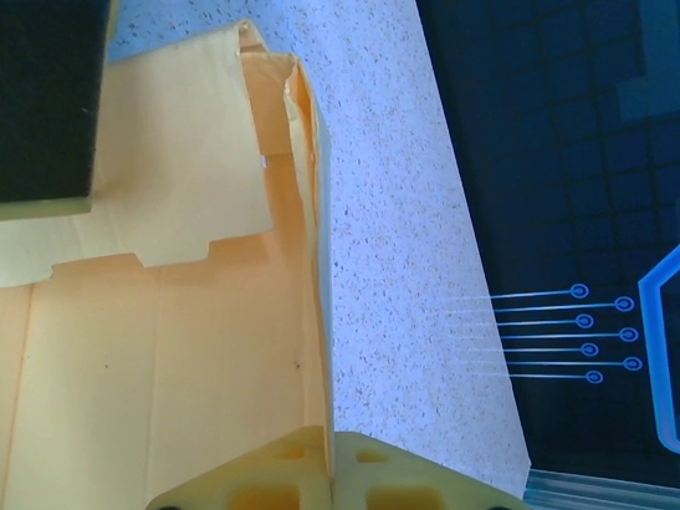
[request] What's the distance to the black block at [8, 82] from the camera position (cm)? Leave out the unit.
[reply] 5.6
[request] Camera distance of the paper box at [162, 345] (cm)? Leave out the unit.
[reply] 14.9
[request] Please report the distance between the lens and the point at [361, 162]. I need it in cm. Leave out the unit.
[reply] 33.6
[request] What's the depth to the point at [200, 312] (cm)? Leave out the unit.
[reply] 15.0
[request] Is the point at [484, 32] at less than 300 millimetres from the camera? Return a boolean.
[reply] False
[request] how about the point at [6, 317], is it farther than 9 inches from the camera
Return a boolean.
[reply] False
